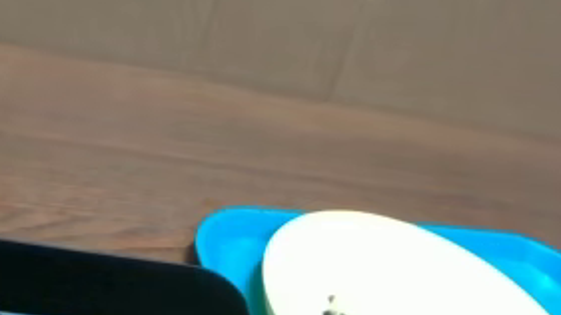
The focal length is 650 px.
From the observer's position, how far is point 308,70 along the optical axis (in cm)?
67.8

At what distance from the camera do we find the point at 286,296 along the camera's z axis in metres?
0.372

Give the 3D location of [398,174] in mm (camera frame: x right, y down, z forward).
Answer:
(100, 14, 595)

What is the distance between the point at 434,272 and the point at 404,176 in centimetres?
15.8

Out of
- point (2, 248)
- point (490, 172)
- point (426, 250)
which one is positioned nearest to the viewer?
point (2, 248)

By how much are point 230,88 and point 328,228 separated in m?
0.244

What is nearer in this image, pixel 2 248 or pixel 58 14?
pixel 2 248

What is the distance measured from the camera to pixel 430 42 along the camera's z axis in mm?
704

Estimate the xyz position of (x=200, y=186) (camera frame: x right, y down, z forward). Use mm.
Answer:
(-59, 21, 467)

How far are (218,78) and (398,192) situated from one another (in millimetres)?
207

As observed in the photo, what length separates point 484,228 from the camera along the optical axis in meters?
0.562

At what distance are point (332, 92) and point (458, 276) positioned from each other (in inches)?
11.71

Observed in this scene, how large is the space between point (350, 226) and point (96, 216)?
0.547ft

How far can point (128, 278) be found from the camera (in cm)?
30.7

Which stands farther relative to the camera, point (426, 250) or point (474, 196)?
point (474, 196)

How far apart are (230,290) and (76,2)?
0.364 meters

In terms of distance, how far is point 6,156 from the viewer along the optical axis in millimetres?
415

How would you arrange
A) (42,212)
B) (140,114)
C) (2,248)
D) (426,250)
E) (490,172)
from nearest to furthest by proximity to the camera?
(2,248)
(42,212)
(426,250)
(140,114)
(490,172)

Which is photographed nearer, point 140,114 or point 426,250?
point 426,250

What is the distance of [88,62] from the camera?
1.901ft

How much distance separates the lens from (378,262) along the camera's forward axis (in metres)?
0.441

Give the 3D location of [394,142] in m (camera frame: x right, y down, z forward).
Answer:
(0.106, -0.015, 0.654)

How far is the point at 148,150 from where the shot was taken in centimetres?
48.3
